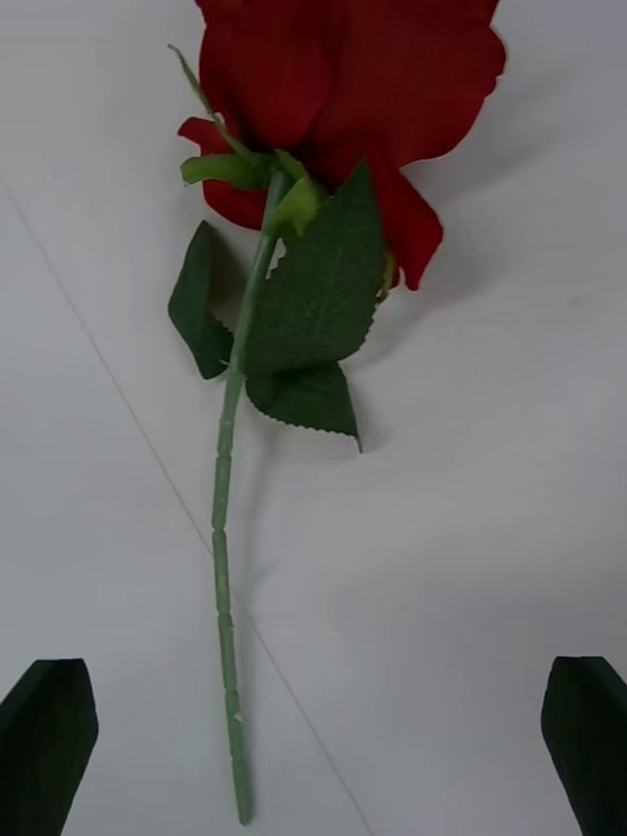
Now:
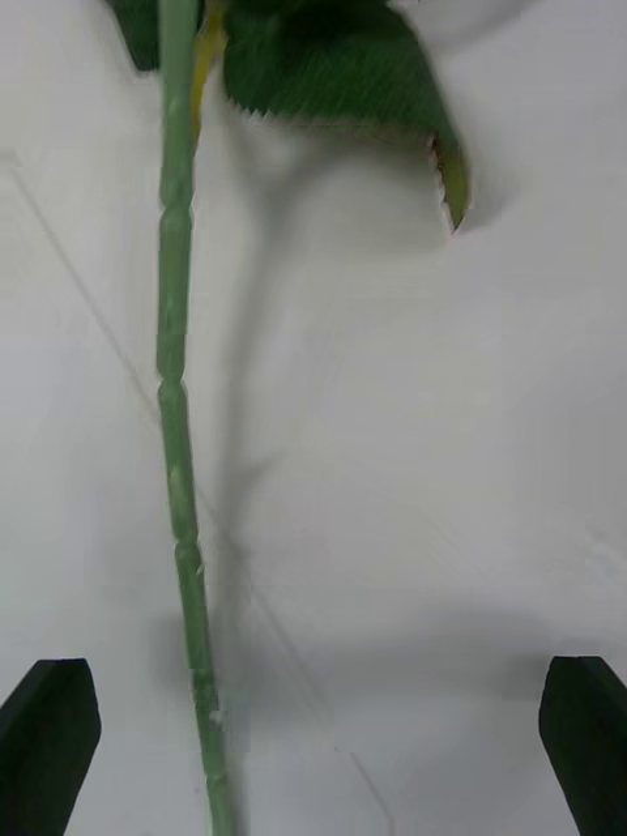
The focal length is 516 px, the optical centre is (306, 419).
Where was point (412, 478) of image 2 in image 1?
[345, 577]
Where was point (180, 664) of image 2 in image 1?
[217, 686]
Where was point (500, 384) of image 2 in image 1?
[388, 529]
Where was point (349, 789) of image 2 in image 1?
[318, 763]
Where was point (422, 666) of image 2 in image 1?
[357, 683]
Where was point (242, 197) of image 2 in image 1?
[253, 433]
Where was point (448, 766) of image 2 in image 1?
[375, 744]
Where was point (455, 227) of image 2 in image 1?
[360, 453]
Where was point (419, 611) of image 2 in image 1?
[353, 651]
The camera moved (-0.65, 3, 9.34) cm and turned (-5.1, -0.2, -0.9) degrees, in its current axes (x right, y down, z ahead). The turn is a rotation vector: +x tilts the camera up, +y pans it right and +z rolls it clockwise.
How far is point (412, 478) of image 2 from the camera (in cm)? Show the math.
In image 1: (345, 577)
Lens distortion: small
Without the rotation = (345, 577) rotated by (5.1, 0.2, 0.9) degrees = (344, 529)
Shift in x = 344 − 412 = -68 px
Pixels from centre = 344 − 306 = 38 px
Depth = (focal length × move right − pixels from centre × move ahead) ÷ shift = (516 × (-0.65) − 38 × 9.34) ÷ (-68) = (-335.4 − 354.92) ÷ (-68) = -690.32 ÷ (-68) = 10.2 cm
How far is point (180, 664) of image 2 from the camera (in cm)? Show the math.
In image 1: (217, 686)
Lens distortion: small
Without the rotation = (217, 686) rotated by (5.1, 0.2, 0.9) degrees = (219, 629)
Shift in x = 219 − 180 = 39 px
Pixels from centre = 219 − 306 = -87 px
Depth = (focal length × move right − pixels from centre × move ahead) ÷ shift = (516 × (-0.65) − (-87) × 9.34) ÷ 39 = (-335.4 − (-812.58)) ÷ 39 = 477.18 ÷ 39 = 12.2 cm
